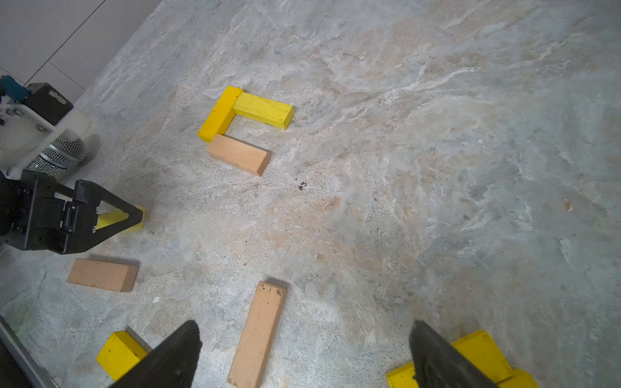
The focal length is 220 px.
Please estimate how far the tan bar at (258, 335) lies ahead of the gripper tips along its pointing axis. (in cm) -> 7.6 cm
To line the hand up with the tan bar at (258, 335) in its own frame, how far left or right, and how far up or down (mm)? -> Left by 43 mm; down by 114 mm
